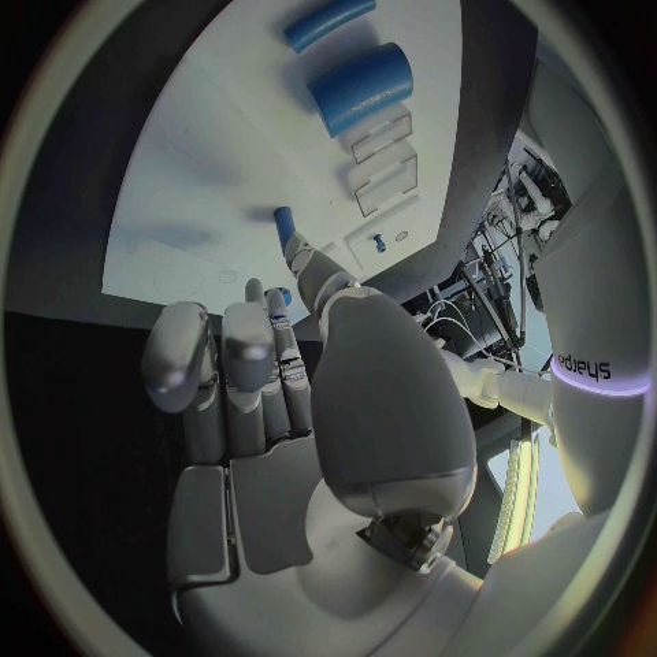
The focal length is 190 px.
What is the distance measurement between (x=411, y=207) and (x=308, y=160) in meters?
0.15

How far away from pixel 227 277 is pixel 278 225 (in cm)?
11.1

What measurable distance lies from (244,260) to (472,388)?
537 mm

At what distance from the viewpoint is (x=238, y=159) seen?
0.351 ft

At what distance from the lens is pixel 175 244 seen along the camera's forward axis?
0.443 ft

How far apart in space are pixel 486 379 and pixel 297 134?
575mm

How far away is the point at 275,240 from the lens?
0.20 meters

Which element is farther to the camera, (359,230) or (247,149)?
(359,230)

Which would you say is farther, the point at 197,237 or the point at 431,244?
the point at 431,244

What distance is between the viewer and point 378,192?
164 mm

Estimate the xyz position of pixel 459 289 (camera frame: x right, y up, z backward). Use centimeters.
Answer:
(112.9, 24.9, -128.9)

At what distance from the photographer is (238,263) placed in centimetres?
20.6

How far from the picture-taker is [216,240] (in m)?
0.16

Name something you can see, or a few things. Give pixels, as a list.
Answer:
- cylinders (360,85)

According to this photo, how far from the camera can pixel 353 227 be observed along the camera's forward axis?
0.23 meters

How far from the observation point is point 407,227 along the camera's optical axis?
0.25 meters

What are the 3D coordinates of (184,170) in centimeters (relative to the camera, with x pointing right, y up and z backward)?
(-10.0, 9.0, -9.2)

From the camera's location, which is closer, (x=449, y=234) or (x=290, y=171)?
(x=290, y=171)
